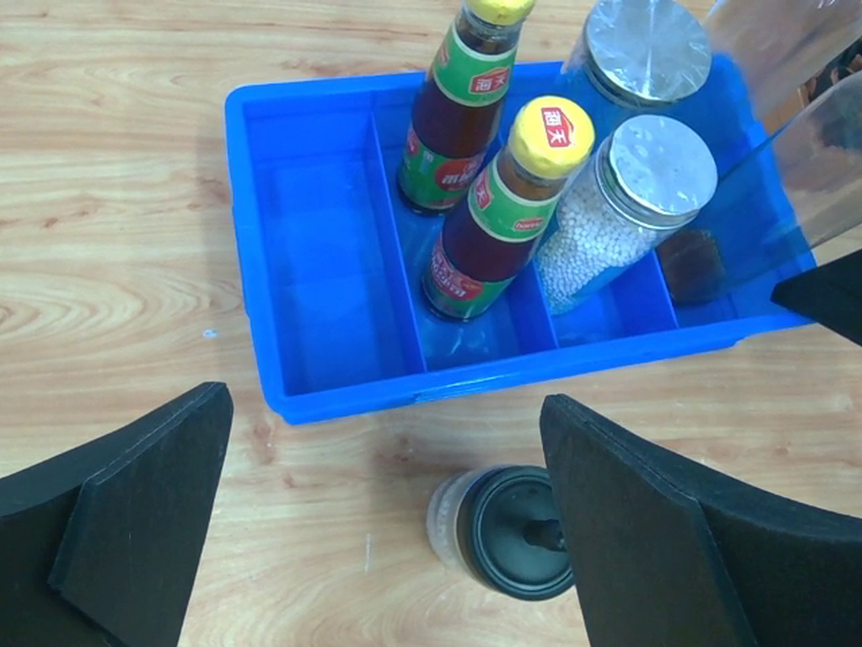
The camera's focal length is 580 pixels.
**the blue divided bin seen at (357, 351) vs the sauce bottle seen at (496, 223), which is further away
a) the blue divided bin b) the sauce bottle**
a

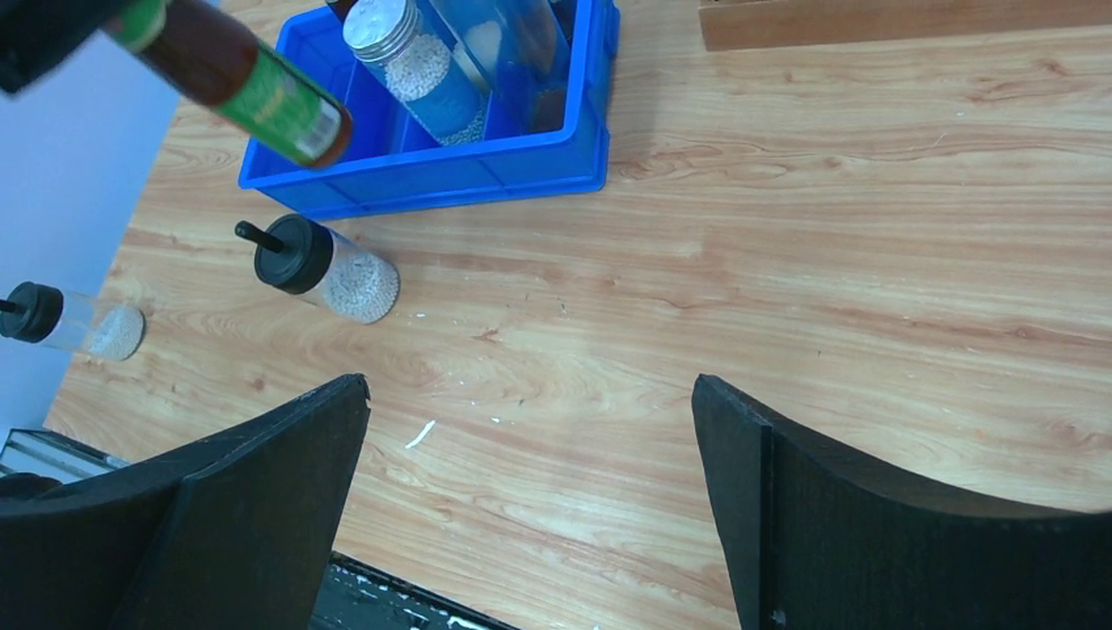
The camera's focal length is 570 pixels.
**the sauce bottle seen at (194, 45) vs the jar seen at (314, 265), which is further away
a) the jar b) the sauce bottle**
a

